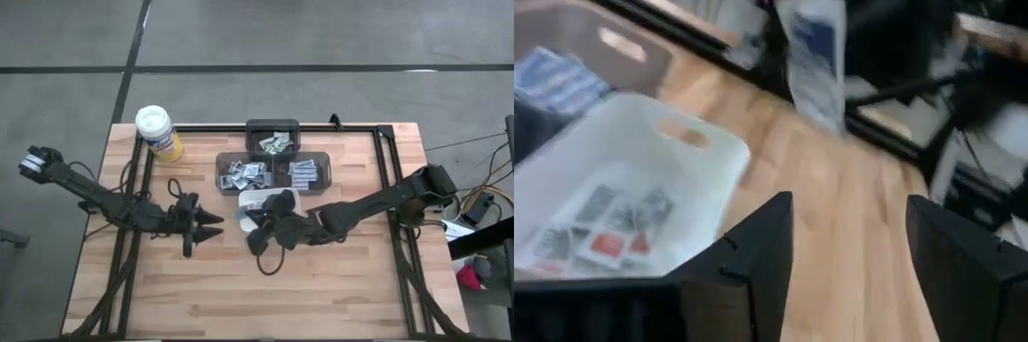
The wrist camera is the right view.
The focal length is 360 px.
The gripper is lined up with the held packet @ (x=814, y=50) once it moves thirteen millimetres to the left and forty-four millimetres up.
Along the tool axis, the held packet @ (x=814, y=50) sits beyond the tool tip by thirty-eight millimetres.
